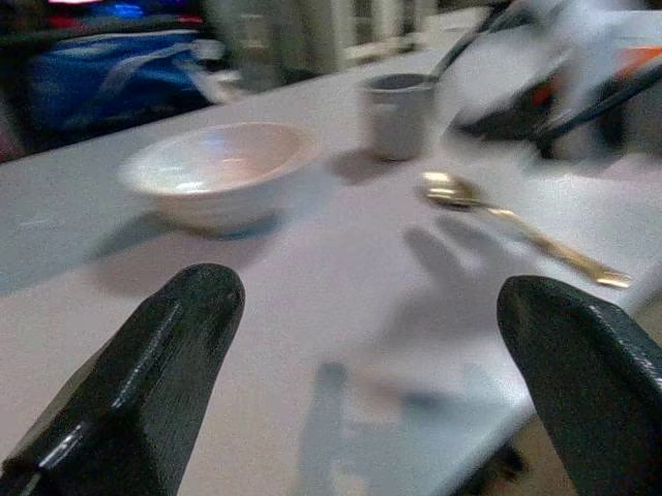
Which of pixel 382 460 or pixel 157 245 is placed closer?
pixel 382 460

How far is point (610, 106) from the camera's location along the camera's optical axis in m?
0.205

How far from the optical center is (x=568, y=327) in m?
0.075

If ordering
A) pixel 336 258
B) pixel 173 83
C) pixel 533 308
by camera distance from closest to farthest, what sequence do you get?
pixel 533 308
pixel 336 258
pixel 173 83

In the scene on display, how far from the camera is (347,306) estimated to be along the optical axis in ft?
0.933

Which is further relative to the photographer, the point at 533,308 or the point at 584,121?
the point at 584,121

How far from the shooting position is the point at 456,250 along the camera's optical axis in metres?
0.326

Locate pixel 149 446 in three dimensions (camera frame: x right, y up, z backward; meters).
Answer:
(-0.028, -0.030, -0.062)

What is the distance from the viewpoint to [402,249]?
332 mm

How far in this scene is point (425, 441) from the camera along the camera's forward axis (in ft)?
0.663

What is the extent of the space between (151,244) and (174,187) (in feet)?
0.183

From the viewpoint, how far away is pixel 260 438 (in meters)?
0.211

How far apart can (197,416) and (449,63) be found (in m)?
0.266

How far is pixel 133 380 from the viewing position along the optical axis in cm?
5.9

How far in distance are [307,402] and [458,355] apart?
0.090m

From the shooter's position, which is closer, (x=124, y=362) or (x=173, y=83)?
(x=124, y=362)

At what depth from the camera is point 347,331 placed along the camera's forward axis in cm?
26.5

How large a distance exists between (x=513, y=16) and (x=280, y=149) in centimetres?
23.1

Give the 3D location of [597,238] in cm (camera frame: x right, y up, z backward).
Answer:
(20.0, 0.7, -32.0)

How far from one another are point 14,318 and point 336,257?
242 mm

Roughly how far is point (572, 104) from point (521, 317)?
17.5 cm

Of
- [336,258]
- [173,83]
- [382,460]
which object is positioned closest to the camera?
[382,460]

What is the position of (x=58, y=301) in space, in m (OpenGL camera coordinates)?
(-0.212, -0.042, -0.320)
